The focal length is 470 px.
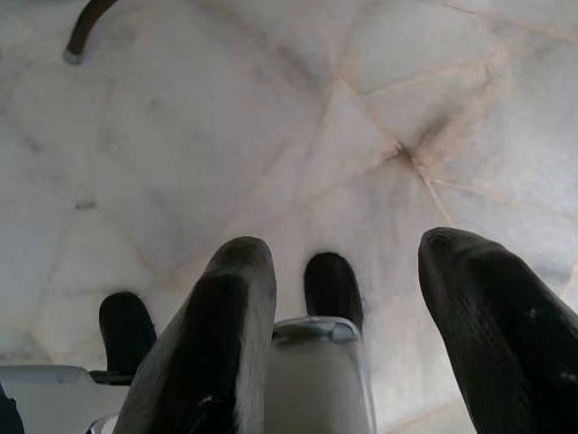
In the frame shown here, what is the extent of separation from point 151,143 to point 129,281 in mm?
200

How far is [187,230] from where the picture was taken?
25.87 inches

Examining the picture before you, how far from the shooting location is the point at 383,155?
2.038 ft

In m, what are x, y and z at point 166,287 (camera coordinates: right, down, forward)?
(-0.172, 0.098, 0.660)

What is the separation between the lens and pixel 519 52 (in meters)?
0.603

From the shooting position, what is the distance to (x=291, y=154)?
637mm

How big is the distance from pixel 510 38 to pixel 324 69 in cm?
25.5

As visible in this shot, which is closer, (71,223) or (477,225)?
(477,225)

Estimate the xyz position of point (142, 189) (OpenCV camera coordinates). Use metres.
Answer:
(-0.210, -0.040, 0.669)

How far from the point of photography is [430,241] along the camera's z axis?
0.313 feet

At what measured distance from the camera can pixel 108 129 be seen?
2.224 feet

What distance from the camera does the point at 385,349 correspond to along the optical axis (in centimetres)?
61.1

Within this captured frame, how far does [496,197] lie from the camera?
1.977ft

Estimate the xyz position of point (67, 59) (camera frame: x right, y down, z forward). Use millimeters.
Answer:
(-332, -237, 690)

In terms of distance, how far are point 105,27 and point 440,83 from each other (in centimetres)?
49.4

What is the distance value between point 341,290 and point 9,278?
487mm

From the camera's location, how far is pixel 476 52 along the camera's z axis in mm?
609

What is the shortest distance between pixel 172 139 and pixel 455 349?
24.67 inches

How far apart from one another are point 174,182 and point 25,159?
235mm

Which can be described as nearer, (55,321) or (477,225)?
(477,225)
